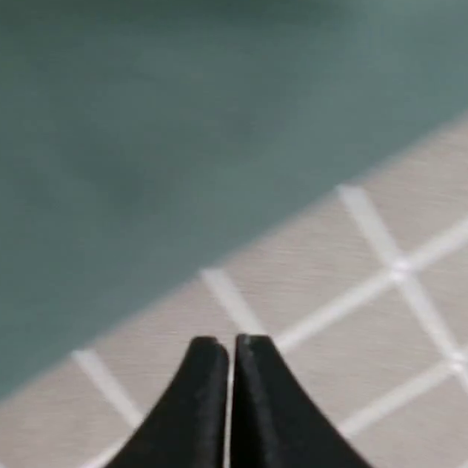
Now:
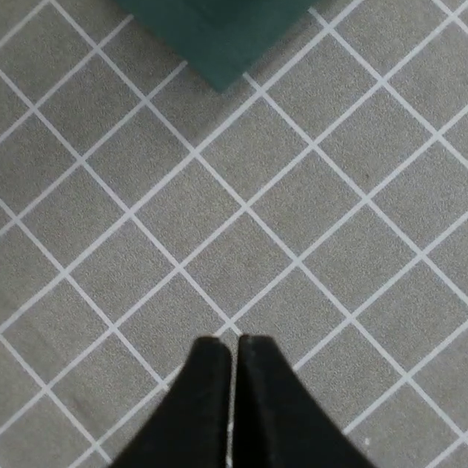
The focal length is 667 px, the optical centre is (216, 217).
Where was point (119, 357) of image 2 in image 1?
out of view
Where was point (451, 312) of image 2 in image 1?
out of view
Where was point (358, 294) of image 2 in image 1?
out of view
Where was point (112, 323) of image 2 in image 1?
out of view
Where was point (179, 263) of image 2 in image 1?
out of view
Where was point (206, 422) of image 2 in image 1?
on the gripper
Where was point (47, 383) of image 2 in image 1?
out of view
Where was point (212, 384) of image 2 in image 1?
on the gripper
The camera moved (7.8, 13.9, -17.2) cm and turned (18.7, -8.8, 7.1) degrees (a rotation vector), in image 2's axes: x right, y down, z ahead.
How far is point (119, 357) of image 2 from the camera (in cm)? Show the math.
Match in image 1: out of view, so can't triangulate
Depth by eye ≈ 34.9 cm
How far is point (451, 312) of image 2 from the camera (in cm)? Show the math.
Match in image 1: out of view, so can't triangulate
Depth by eye ≈ 33.3 cm
